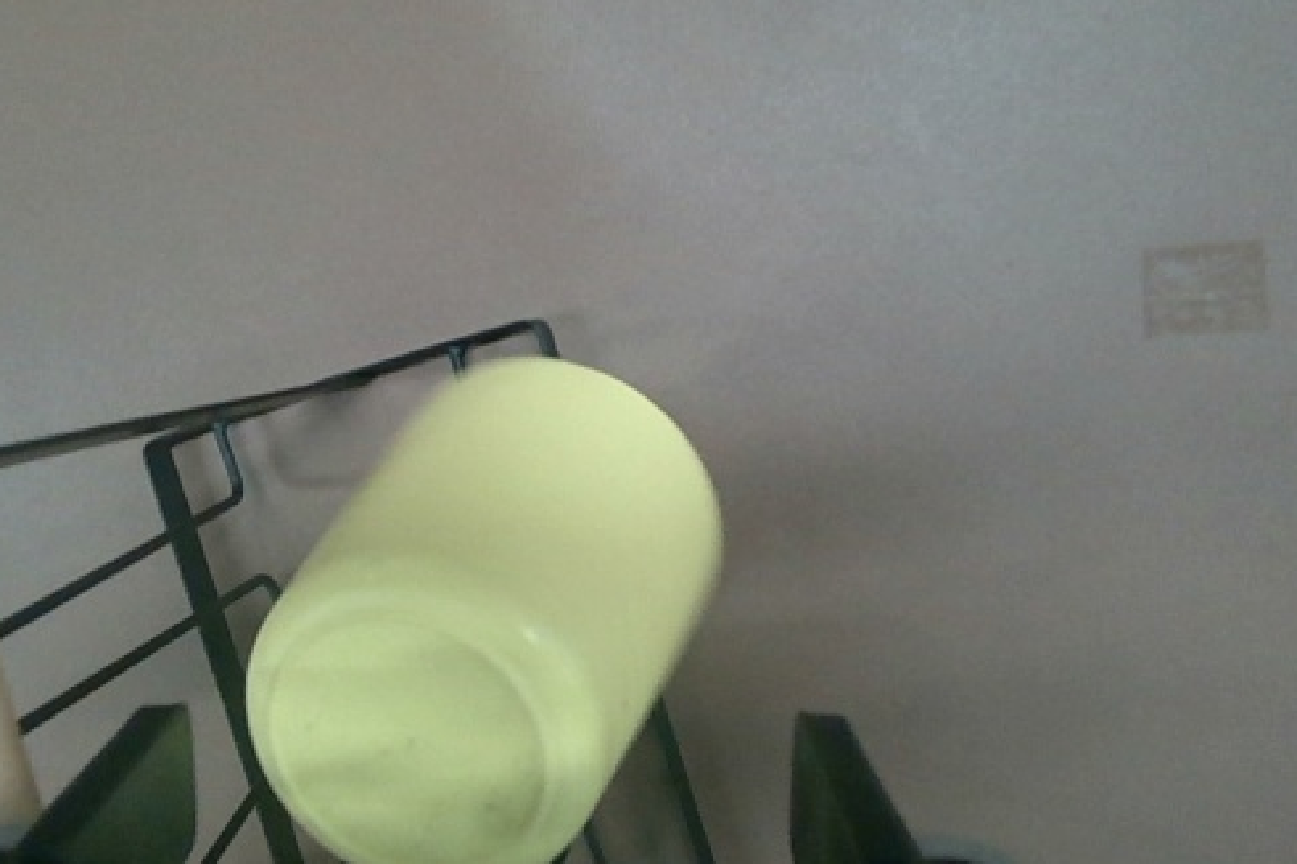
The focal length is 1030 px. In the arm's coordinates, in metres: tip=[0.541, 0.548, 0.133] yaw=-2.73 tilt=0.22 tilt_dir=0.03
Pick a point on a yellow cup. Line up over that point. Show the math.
Yellow cup: at (466, 656)
Where the gripper would land: (502, 735)
Offset right in the image: about 0.001 m
Offset up in the image: about 0.019 m
Image right, in the arm's axes = (cos(yaw), sin(yaw)) = (cos(-2.73), sin(-2.73)) = (-0.916, -0.400)
Image up, in the arm's axes = (-sin(yaw), cos(yaw)) = (0.400, -0.916)
Move = offset right * image right + offset up * image up = 0.001 * (-0.916, -0.400) + 0.019 * (0.400, -0.916) = (0.007, -0.018) m
Target = tip + move = (0.541, 0.548) + (0.007, -0.018) = (0.548, 0.530) m
Length of the move = sqrt(0.007^2 + (-0.018)^2) = 0.019 m
Lined up before moving (within 0.02 m)? 0.019 < 0.02, so yes
